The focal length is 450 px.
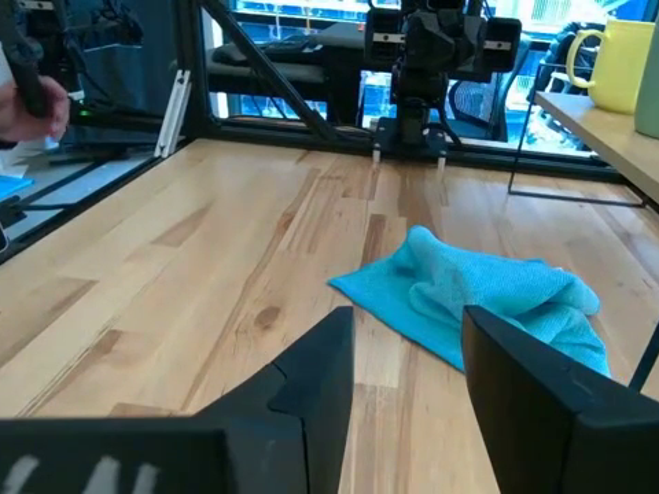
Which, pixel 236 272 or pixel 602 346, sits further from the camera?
pixel 236 272

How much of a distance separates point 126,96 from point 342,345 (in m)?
0.919

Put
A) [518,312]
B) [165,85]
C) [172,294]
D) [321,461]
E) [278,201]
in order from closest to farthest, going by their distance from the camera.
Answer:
[321,461], [518,312], [172,294], [278,201], [165,85]

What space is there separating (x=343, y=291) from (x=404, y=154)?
1.299ft

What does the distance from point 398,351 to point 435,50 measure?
1.180ft

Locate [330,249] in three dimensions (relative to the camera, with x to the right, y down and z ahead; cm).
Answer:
(0.2, 0.2, 47.5)

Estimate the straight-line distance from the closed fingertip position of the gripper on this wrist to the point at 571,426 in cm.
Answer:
5.4

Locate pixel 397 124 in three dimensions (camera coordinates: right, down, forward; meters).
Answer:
(0.113, -0.202, 0.722)

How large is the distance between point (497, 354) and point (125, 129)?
865 mm

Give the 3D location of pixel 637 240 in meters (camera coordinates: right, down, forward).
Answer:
(0.390, -0.008, 0.524)

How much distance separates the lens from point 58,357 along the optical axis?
1.071 feet

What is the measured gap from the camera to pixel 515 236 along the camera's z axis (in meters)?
0.520

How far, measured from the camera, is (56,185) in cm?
56.5

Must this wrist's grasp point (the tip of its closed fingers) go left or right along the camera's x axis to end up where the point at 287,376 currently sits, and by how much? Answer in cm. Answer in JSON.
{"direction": "left", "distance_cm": 2.7}

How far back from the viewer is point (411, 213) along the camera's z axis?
1.852ft

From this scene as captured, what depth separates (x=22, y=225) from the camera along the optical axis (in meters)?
0.463

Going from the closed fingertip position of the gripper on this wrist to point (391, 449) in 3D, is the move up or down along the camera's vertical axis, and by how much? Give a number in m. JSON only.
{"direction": "down", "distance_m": 0.104}

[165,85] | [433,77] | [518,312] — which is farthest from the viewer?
[165,85]

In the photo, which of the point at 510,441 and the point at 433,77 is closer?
the point at 510,441

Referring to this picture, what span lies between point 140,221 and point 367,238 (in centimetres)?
25.2

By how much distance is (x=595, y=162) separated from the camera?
732 mm

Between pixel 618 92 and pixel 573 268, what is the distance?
0.677 feet

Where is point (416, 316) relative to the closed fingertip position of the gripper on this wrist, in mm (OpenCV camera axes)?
(54, 40, 267)

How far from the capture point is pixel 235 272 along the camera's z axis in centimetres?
42.8

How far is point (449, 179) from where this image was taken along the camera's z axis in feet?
2.227

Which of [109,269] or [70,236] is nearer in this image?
[109,269]

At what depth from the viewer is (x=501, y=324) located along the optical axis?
0.089 m
